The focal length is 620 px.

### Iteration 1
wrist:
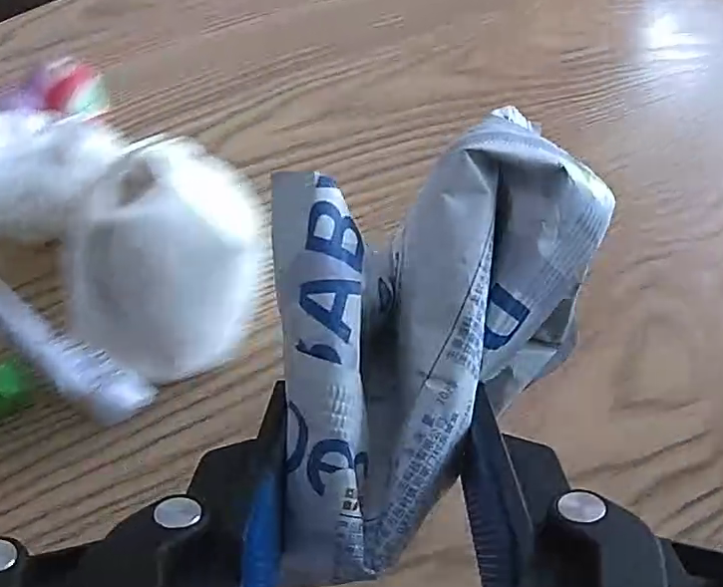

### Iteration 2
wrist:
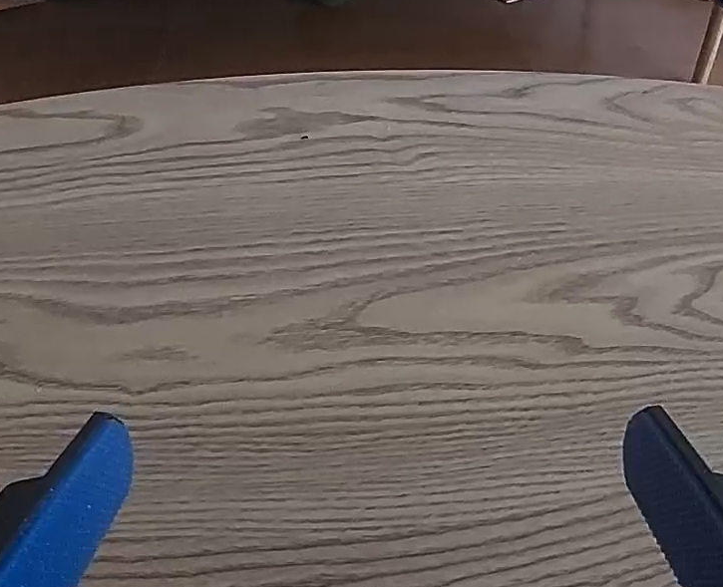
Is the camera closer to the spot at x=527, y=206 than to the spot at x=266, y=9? yep
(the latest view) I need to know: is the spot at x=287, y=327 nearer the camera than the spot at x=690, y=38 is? yep
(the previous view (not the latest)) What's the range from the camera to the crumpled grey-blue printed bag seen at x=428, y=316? 10.5 centimetres
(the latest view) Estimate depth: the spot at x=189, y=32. 129.9 centimetres
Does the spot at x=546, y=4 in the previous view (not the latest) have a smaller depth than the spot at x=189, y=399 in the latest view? nope
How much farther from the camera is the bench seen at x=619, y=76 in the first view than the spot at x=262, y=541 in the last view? 11.1 centimetres
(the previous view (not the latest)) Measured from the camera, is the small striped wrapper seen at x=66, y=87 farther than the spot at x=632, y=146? nope
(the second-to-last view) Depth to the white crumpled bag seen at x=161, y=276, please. 18.5 centimetres
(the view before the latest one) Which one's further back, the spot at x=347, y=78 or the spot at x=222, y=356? the spot at x=347, y=78
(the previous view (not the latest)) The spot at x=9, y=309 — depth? 18.1 centimetres
